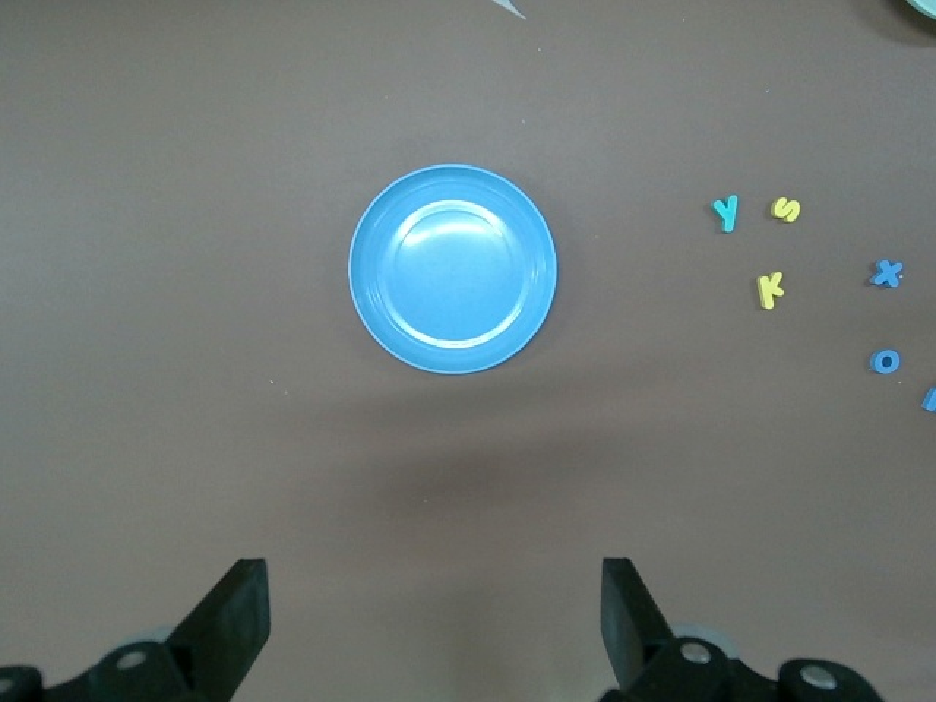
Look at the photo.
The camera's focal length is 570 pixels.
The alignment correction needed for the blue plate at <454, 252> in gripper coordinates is 0.008 m left and 0.130 m up.
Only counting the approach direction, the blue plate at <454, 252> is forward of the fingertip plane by 0.399 m.
